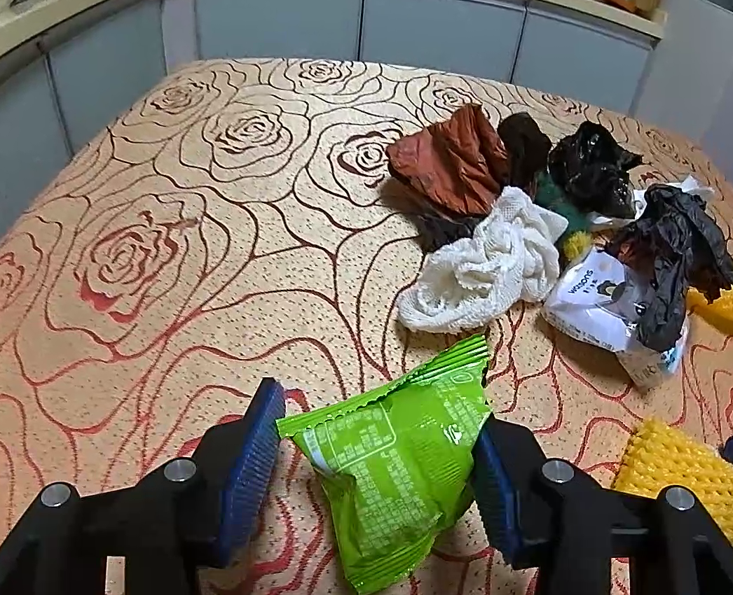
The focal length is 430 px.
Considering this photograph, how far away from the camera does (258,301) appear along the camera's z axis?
0.193 meters

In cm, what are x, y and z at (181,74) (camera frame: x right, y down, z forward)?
(-20.0, -23.9, 39.1)

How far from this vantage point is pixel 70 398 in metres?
0.148

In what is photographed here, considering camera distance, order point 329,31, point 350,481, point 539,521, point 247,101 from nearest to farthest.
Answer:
1. point 539,521
2. point 350,481
3. point 247,101
4. point 329,31

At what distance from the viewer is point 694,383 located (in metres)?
0.178

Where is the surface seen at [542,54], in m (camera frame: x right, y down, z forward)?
(0.414, -0.564, 0.836)

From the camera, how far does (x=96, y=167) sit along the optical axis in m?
0.262

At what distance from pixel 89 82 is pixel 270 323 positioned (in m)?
0.616

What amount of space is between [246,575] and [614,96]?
1207 millimetres

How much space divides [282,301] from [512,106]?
327 millimetres

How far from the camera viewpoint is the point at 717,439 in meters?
0.155

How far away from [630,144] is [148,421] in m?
0.471

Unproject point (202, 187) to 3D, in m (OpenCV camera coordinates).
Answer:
(-0.103, -0.068, 0.251)

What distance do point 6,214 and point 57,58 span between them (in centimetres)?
23.3

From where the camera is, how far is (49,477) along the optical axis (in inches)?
4.85

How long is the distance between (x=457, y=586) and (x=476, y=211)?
165mm

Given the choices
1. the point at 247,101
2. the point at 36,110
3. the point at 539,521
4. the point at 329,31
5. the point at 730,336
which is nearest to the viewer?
the point at 539,521

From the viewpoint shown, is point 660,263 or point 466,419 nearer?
point 466,419

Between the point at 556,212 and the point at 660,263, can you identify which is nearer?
the point at 660,263

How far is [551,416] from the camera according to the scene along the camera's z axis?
0.540ft

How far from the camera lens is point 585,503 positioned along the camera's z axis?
0.213 feet

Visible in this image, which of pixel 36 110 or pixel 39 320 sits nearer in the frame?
pixel 39 320

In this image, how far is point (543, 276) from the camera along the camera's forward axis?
0.624 ft
